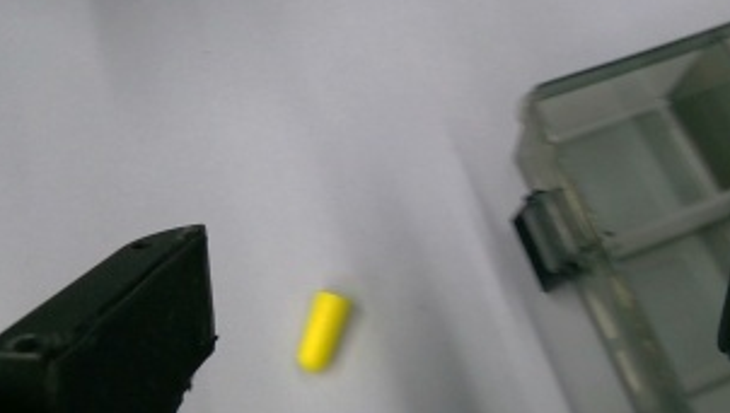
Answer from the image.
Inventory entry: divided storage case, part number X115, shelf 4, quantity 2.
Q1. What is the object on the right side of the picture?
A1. A clear, greyish plastic box with compartments

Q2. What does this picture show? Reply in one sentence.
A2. A small yellow cylinder with a rounded end lies on a pale surface near a clear, greyish plastic box, with black gripper parts at the edges.

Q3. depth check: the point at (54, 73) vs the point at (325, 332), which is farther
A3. The point at (54, 73).

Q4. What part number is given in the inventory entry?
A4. X115

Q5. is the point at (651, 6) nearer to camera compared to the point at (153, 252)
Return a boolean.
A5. false

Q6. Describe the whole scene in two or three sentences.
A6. A small, bright yellow capsule-shaped object rests on a whitish surface with soft folds or shadows. To the right is part of a transparent grey plastic container with dividers inside and a latch on its side. Dark gripper parts show at the lower left and at the right edge.

